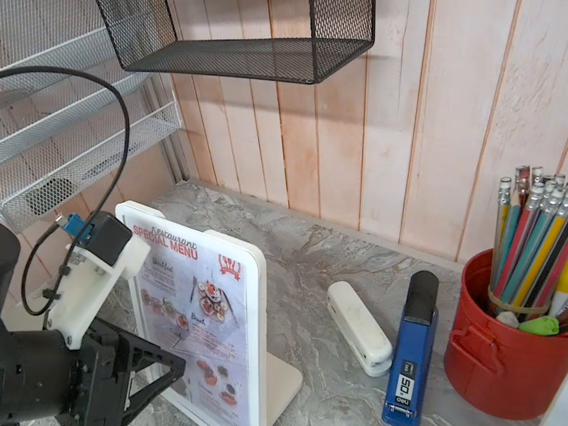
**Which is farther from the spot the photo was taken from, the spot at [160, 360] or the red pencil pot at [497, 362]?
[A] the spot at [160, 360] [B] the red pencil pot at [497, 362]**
[B] the red pencil pot at [497, 362]

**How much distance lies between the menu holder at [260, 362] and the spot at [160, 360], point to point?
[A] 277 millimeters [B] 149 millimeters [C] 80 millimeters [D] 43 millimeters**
[C] 80 millimeters

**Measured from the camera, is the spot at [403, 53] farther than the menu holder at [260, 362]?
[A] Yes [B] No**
[A] Yes

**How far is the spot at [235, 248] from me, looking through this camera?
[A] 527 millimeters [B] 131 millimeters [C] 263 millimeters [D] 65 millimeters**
[C] 263 millimeters

